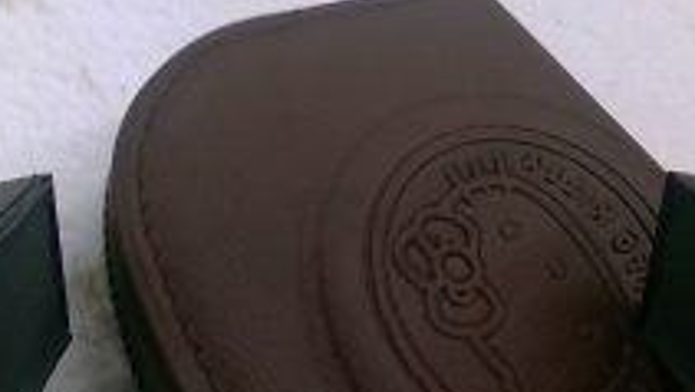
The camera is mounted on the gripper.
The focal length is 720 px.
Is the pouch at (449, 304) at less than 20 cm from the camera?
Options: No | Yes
Yes
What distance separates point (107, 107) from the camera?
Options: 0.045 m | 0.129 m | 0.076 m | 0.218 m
0.129 m
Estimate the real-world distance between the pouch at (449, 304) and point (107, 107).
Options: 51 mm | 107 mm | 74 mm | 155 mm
74 mm
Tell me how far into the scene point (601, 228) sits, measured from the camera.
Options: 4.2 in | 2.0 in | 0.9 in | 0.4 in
4.2 in
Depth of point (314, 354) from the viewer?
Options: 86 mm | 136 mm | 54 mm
86 mm
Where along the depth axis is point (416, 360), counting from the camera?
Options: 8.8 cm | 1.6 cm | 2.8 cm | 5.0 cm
8.8 cm
